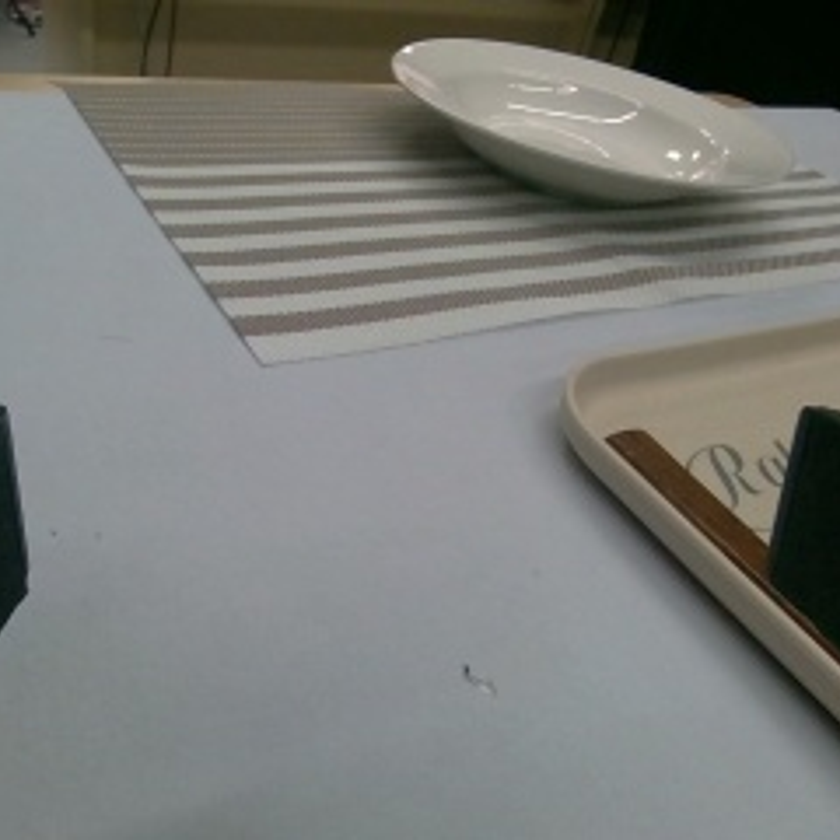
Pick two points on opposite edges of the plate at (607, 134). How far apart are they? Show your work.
Actual size ≈ 18.9 cm
Edges: (404, 86), (783, 175)
Size in the image = √((783 - 404)² + (175 - 86)²) = 389 px
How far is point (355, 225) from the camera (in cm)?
32.0
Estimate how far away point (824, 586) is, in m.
0.087
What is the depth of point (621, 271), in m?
0.329
